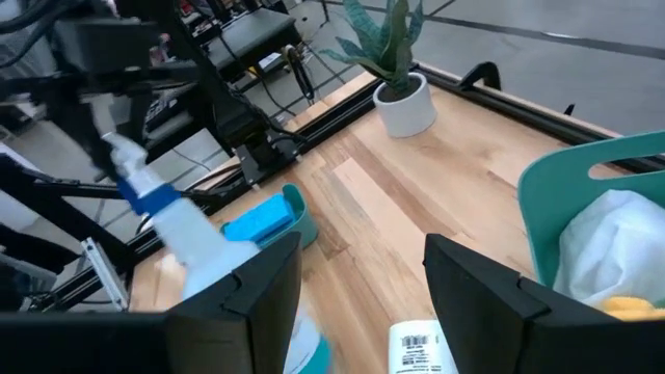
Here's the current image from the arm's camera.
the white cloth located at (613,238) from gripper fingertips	274 millimeters.
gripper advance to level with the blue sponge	354 millimeters.
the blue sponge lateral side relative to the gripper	Left.
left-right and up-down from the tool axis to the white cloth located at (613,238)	Right: 218 millimeters, down: 78 millimeters.
